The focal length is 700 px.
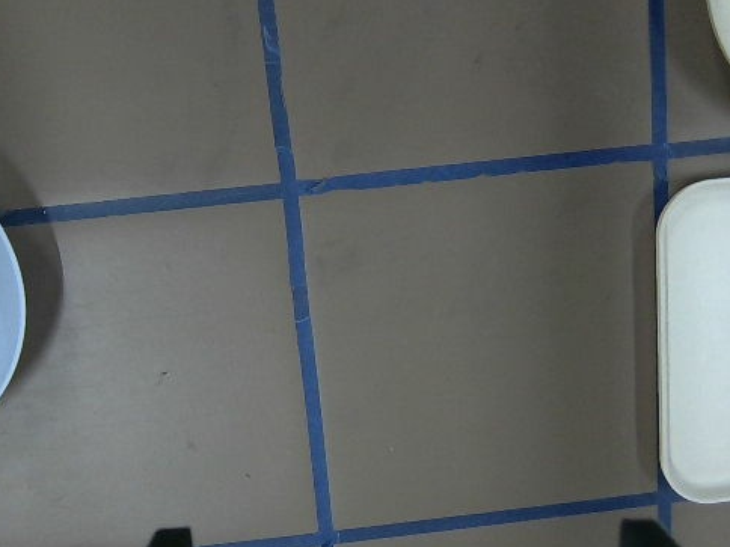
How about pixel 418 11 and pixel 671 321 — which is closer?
pixel 418 11

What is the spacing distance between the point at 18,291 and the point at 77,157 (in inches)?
3.51

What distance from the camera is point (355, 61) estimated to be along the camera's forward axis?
43.0 centimetres

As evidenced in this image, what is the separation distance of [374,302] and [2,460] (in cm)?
26.9

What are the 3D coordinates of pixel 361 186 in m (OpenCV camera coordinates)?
(-0.002, -0.056, 0.443)

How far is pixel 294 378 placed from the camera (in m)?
0.461

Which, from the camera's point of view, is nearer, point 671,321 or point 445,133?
point 445,133

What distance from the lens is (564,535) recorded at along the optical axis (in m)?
0.494

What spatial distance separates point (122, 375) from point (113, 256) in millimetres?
79

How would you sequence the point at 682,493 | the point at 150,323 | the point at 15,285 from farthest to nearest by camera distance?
the point at 682,493, the point at 150,323, the point at 15,285

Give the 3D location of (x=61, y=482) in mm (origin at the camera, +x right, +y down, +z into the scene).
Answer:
(-204, 141, 463)

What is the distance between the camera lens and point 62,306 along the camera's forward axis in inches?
17.48

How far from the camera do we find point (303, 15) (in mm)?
424

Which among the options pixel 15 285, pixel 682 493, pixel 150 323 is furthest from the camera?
pixel 682 493

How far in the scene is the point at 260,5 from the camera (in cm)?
42.2

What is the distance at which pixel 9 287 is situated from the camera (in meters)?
0.422

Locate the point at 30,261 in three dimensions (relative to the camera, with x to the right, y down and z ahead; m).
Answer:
(-0.211, -0.008, 0.438)

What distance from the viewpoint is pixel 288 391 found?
46.3 centimetres

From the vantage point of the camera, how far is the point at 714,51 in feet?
1.459

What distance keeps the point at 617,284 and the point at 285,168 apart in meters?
0.231

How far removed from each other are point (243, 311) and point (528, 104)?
0.736 feet

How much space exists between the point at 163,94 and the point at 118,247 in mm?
100
